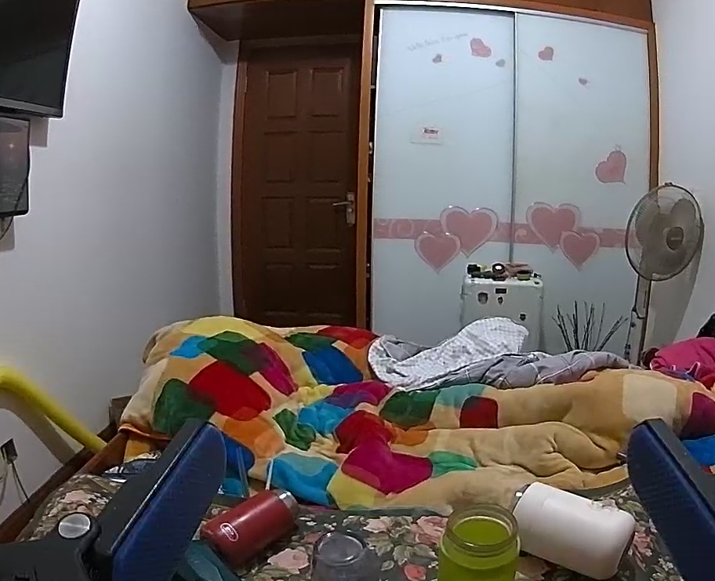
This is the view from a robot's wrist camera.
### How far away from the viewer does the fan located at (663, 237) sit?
1.73 metres

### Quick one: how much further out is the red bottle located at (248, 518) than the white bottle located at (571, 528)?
0.08 metres

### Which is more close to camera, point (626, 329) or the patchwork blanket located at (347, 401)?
The patchwork blanket located at (347, 401)

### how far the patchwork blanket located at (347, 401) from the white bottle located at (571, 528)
0.71 metres

